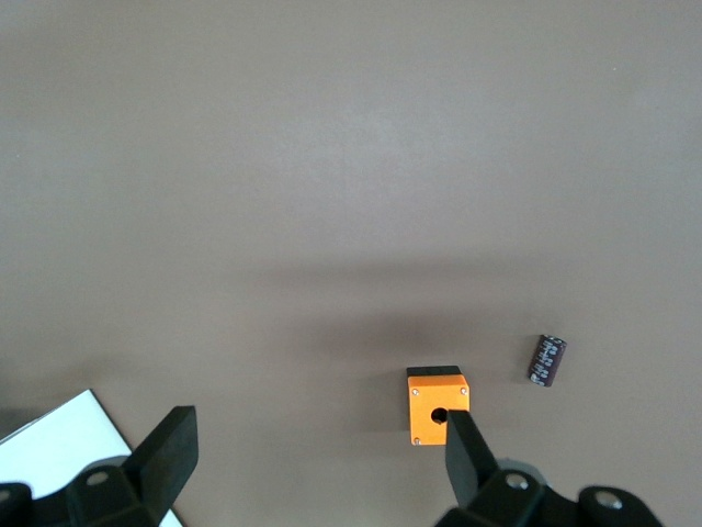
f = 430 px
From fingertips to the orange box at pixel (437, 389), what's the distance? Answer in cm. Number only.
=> 38.5
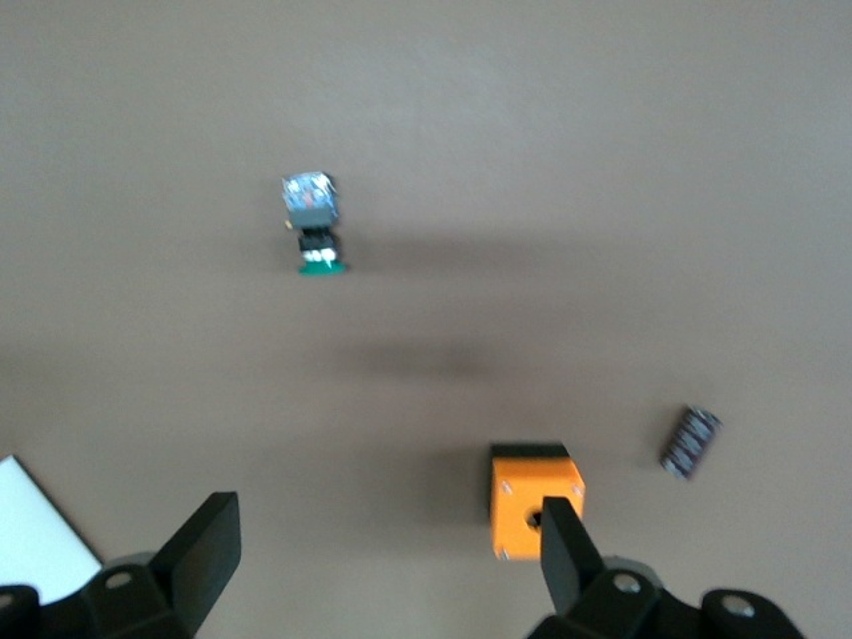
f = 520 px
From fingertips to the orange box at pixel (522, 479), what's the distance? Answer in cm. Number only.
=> 29.4
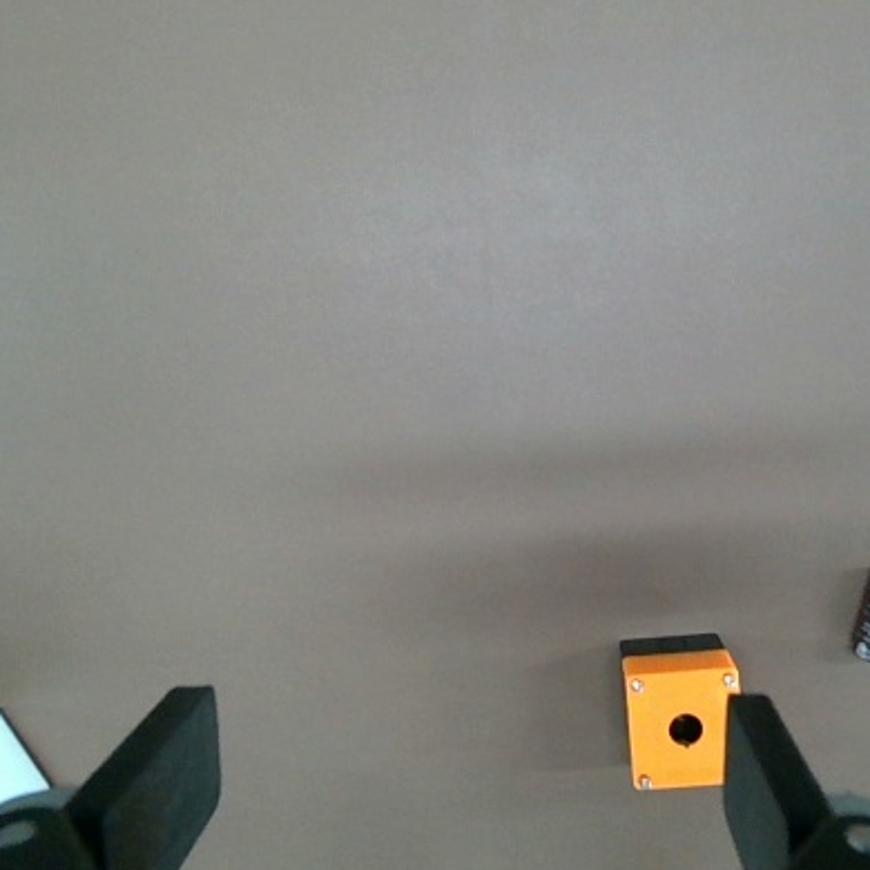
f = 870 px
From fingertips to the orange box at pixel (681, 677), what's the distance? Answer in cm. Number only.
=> 41.9
